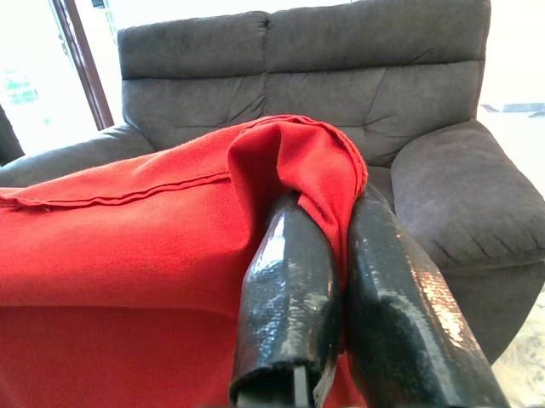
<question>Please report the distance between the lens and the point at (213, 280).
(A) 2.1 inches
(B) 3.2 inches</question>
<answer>B</answer>
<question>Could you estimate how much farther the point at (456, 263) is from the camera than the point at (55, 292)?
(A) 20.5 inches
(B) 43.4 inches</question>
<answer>A</answer>
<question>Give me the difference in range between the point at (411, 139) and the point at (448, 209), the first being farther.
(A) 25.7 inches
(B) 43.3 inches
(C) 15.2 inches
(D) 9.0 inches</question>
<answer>C</answer>
